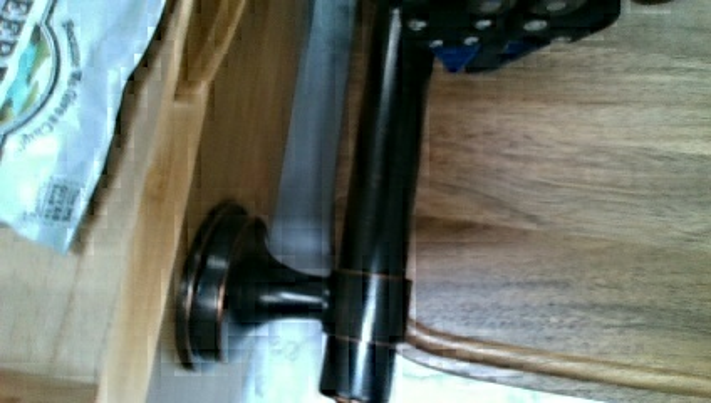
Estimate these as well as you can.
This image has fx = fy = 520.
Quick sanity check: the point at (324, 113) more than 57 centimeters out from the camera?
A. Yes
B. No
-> B
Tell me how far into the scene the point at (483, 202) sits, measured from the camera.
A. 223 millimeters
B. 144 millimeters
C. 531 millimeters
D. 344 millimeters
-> A
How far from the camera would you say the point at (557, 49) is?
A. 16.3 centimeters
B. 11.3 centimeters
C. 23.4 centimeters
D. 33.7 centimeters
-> C
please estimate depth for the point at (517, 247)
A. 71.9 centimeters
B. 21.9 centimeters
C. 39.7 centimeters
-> B
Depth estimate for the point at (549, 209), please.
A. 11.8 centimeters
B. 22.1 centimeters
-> B
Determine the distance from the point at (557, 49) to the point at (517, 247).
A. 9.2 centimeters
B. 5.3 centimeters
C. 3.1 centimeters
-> A
